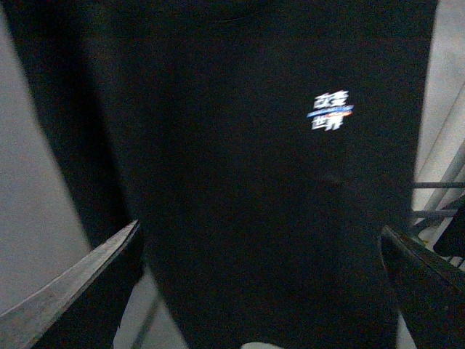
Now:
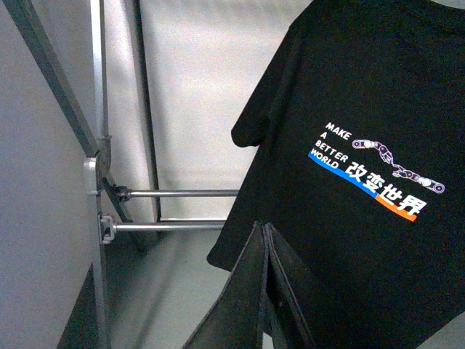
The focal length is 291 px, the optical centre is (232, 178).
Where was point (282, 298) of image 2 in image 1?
on the gripper
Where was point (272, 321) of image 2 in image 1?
on the gripper
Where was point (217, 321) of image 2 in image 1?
on the gripper
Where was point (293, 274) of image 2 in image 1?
on the gripper
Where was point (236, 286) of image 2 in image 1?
on the gripper
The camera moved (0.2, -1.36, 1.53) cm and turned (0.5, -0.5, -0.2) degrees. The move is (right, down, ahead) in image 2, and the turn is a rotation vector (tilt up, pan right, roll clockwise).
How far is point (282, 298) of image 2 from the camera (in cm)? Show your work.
Same point in image 1: it moves with the camera, so can't triangulate
Depth ≈ 7.4 cm
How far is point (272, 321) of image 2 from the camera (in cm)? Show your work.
Same point in image 1: it moves with the camera, so can't triangulate
Depth ≈ 8.4 cm
